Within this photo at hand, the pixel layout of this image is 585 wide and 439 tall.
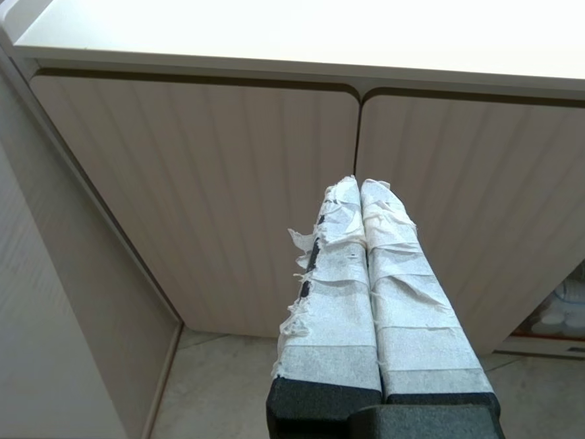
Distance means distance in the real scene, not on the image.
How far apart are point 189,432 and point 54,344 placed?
538 millimetres

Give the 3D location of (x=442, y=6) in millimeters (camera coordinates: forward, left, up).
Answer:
(535, -194, 274)

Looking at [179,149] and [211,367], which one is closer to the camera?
[179,149]

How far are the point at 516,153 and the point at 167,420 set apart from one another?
1.084 metres

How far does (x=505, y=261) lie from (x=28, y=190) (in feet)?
2.589

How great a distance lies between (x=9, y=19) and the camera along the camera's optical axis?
503 millimetres

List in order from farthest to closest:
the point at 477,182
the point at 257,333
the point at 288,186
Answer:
the point at 257,333, the point at 288,186, the point at 477,182

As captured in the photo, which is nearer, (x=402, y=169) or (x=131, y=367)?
(x=402, y=169)

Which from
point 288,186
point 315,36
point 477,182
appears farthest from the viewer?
point 288,186

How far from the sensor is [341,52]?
0.480 meters

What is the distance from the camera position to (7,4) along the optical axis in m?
0.509

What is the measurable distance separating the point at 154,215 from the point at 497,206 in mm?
575

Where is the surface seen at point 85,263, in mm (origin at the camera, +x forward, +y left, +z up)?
(805, 375, -80)

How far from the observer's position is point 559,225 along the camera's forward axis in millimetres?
641

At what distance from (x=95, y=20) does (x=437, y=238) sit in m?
0.593

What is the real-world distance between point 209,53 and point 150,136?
17.4 cm

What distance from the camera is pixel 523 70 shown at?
17.74 inches

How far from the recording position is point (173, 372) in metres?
1.241

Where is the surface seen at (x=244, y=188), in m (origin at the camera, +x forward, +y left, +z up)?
(0.676, 0.073, 0.049)

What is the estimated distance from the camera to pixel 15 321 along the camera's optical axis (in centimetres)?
64.7

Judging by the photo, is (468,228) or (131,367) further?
(131,367)

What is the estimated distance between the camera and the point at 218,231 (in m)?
0.796

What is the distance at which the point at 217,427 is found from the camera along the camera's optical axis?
114.0 centimetres
